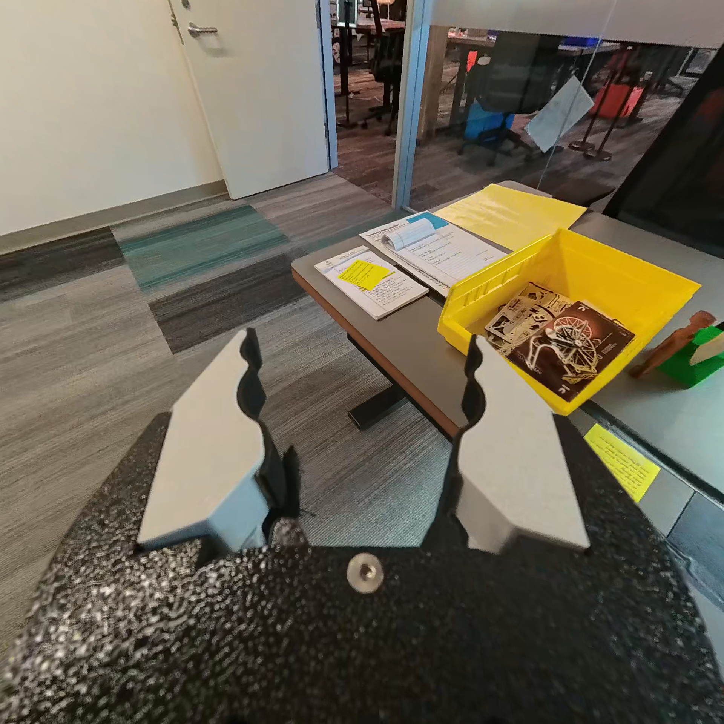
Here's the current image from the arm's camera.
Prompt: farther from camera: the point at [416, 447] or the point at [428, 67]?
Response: point at [428, 67]

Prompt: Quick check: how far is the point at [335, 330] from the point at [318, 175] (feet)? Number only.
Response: 6.4

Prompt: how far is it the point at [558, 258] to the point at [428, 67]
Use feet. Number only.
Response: 6.2

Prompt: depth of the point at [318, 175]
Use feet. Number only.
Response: 8.9

